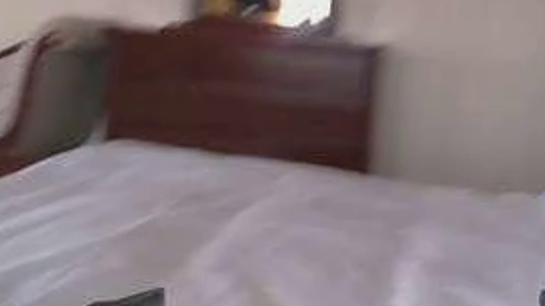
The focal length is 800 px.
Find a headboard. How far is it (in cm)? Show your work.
Position in the image: (234, 88)
Edge pixels: (110, 72), (371, 105)
Apparent size = √((371 - 110)² + (105 - 72)²) = 263 px
Physical size ≈ 109.1 cm
Distance from the camera = focal length × physical size / apparent size = 800 × 109.1 / 263 = 331.9 cm
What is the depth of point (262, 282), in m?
0.955
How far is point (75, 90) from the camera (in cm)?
337.0
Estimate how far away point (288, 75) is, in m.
3.195
